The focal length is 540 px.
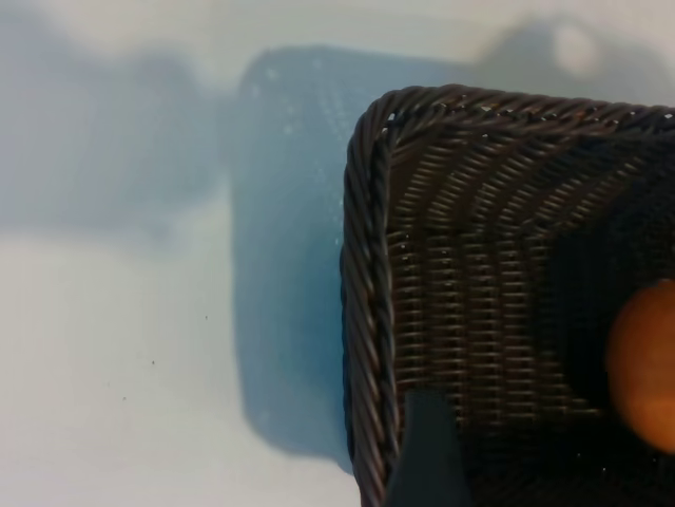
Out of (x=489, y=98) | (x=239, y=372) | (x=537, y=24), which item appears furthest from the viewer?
(x=537, y=24)

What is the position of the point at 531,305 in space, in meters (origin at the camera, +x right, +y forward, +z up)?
(0.111, 0.324, -0.039)

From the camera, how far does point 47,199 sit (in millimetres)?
265

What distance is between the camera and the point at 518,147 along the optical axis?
25.6 cm

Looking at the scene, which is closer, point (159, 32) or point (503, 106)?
point (503, 106)

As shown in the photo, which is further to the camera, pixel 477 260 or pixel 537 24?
pixel 537 24

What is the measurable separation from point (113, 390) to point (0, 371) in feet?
0.158

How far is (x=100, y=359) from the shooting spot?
10.31 inches

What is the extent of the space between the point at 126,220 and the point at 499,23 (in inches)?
11.04

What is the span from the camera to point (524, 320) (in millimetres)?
322

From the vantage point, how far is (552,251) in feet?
1.087

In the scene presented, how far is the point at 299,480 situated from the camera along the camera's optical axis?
0.287 m

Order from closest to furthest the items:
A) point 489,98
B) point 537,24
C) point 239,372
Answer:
point 489,98 → point 239,372 → point 537,24

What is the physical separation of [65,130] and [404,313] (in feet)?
0.648

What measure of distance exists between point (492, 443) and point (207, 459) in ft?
0.504

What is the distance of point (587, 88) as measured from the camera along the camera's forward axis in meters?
0.400

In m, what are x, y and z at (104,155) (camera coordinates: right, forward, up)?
(-0.121, 0.277, 0.042)

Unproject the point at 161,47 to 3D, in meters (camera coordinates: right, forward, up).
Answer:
(-0.099, 0.297, 0.104)

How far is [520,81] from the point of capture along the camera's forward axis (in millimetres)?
381

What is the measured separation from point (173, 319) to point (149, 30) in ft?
0.510

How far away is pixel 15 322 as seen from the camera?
0.252m

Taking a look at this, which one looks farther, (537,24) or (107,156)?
(537,24)
